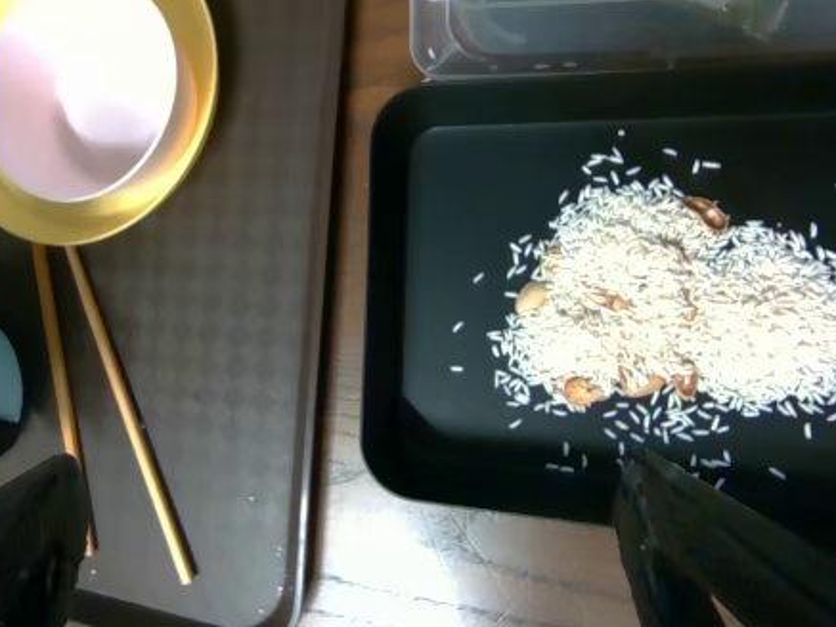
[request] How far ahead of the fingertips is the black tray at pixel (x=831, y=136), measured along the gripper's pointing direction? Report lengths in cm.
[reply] 19.2 cm
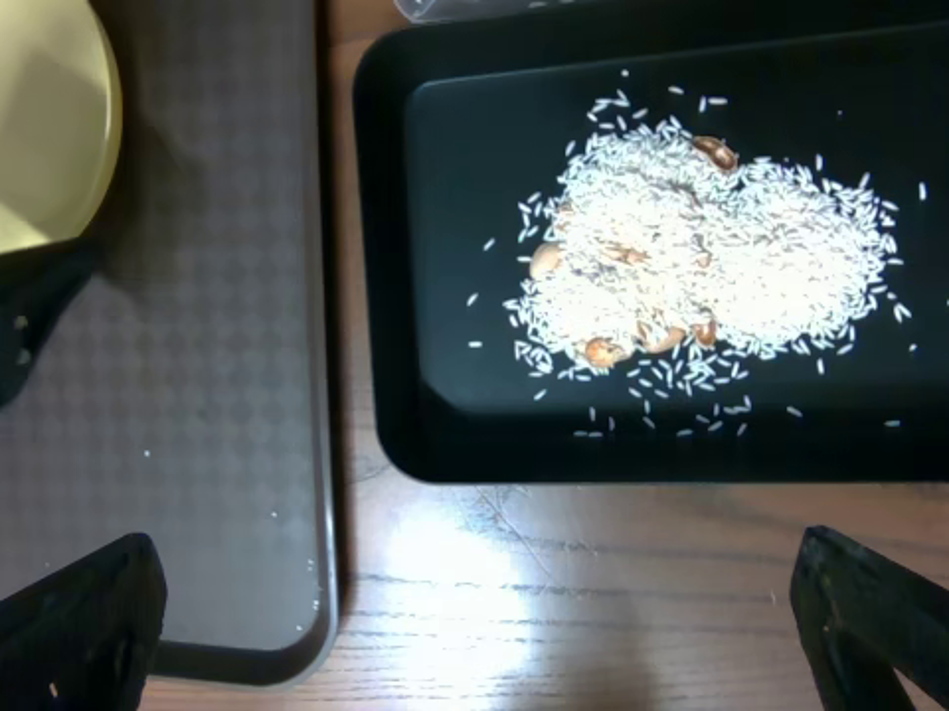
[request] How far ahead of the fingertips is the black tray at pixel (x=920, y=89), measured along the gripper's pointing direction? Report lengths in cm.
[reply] 20.5 cm
